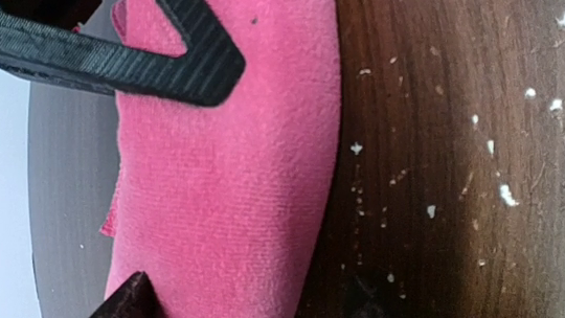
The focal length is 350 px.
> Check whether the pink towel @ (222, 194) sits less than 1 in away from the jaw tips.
No
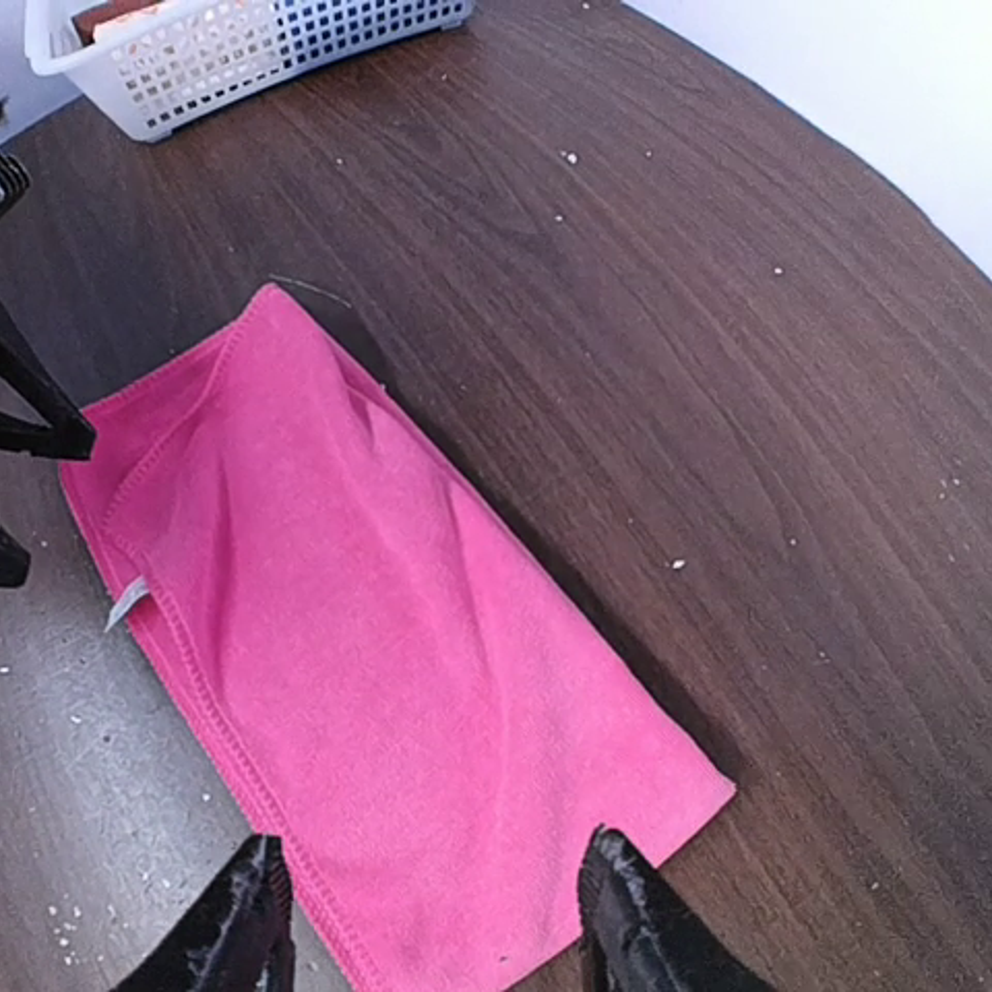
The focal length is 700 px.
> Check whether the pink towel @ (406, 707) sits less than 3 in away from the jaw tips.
No
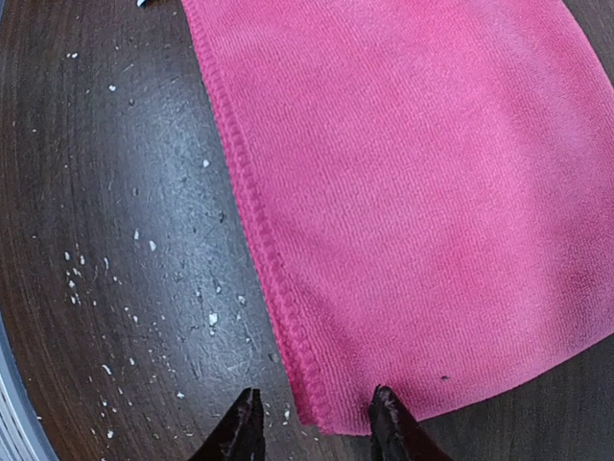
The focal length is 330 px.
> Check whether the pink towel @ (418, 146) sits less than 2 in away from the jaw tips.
No
